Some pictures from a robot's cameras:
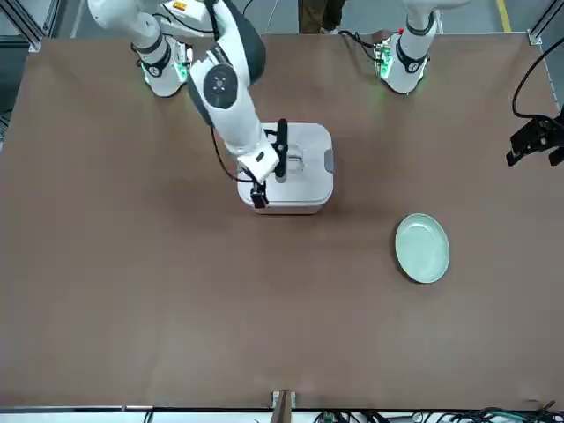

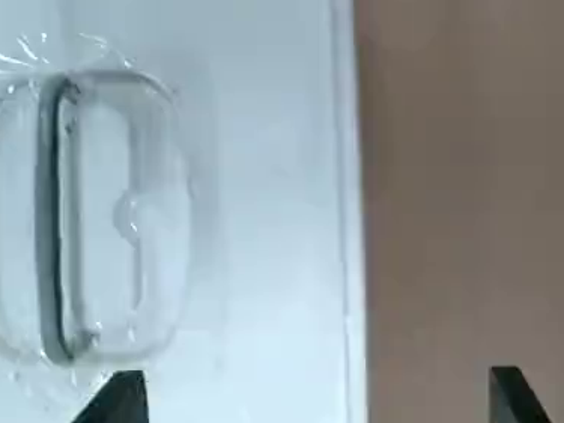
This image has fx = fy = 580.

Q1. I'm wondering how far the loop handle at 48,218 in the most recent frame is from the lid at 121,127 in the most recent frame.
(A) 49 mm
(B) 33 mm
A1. A

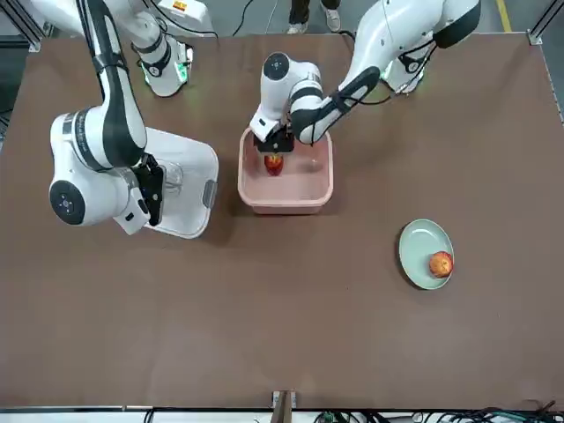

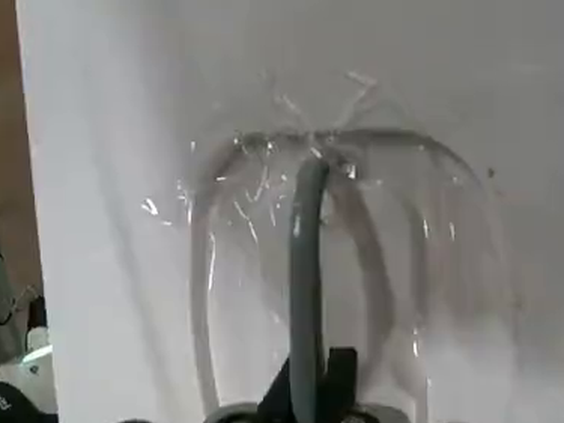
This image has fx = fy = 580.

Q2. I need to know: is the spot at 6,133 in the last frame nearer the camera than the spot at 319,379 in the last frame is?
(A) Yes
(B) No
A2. B

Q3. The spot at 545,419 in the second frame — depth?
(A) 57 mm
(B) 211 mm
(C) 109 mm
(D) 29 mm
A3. C

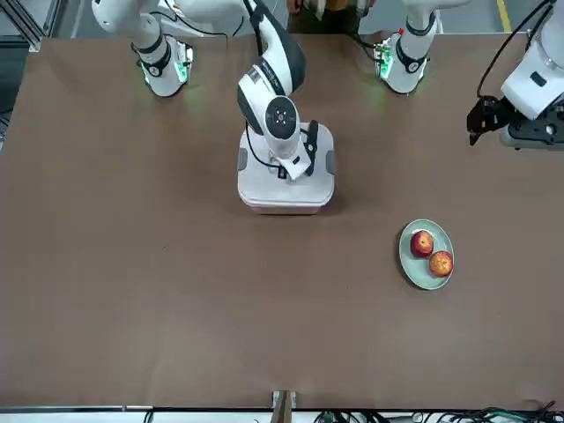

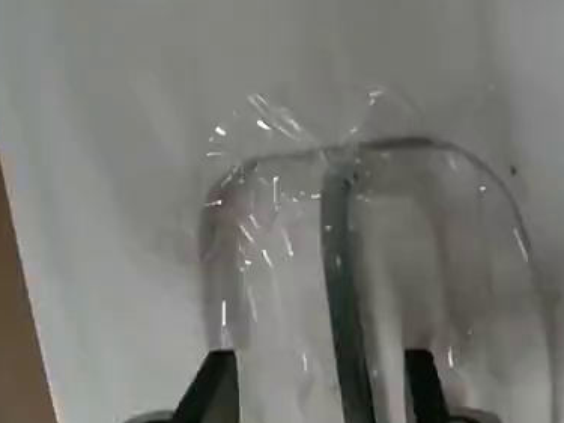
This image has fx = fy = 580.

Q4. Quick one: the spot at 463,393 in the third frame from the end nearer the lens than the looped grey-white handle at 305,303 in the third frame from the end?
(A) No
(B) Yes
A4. A

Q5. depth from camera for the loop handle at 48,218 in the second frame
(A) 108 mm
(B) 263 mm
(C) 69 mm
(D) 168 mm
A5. B

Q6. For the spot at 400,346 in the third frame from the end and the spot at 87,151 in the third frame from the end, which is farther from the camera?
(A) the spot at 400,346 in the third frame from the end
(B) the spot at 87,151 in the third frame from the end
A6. B

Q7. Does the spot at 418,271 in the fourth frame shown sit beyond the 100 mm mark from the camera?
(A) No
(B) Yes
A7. B

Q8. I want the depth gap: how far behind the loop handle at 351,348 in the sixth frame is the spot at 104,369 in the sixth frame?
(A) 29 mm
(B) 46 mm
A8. B

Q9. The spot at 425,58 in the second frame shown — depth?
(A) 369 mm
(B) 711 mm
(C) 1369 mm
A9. A

